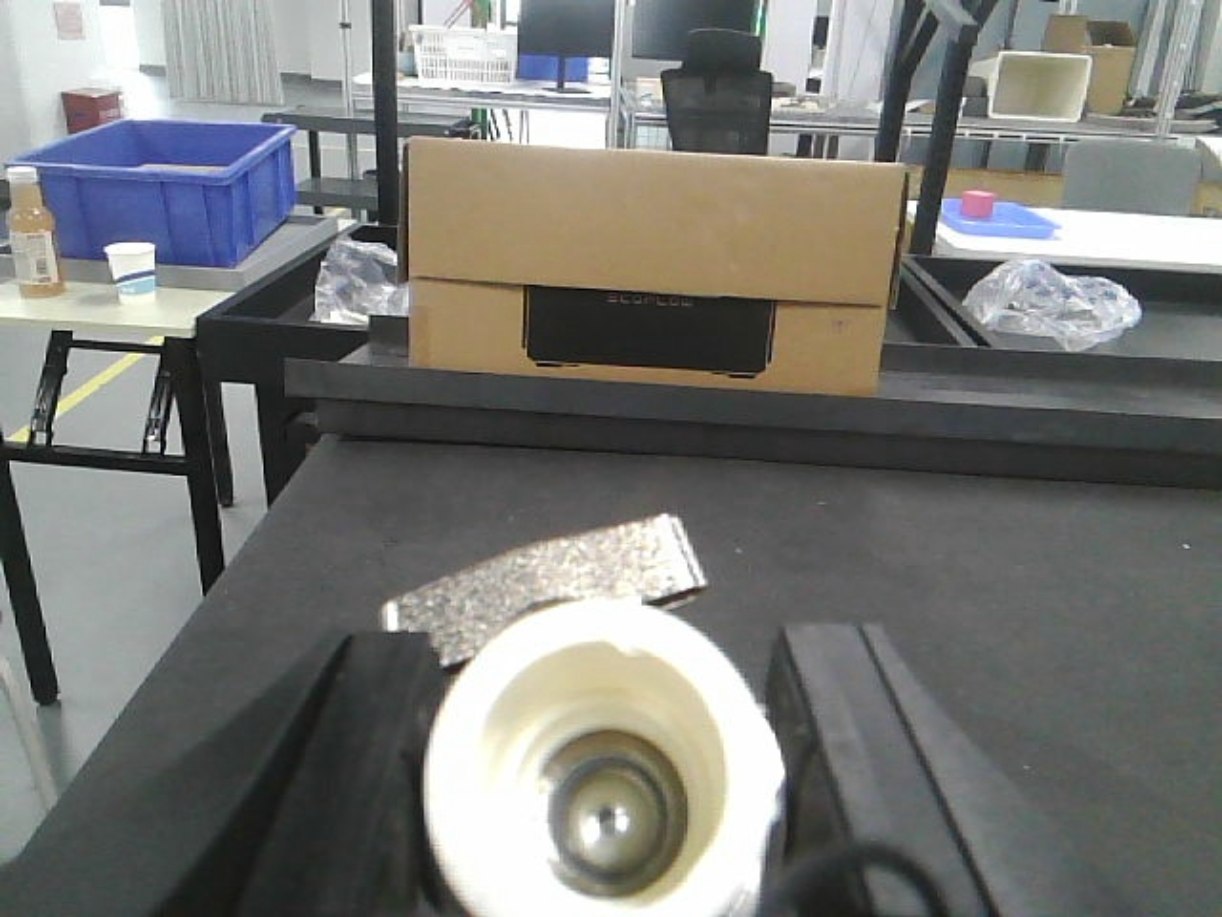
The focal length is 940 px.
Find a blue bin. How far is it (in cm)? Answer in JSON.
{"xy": [163, 182], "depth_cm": 139.9}
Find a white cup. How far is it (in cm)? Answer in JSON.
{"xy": [602, 755], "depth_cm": 10.4}
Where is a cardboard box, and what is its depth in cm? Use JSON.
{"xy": [650, 251], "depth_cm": 87.6}
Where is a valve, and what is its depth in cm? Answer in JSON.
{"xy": [487, 746], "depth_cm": 9.5}
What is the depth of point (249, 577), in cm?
73.0
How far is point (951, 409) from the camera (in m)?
0.901
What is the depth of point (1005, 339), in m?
1.476
